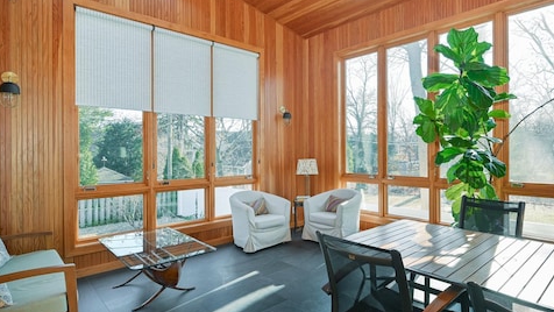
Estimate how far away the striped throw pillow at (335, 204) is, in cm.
477.3
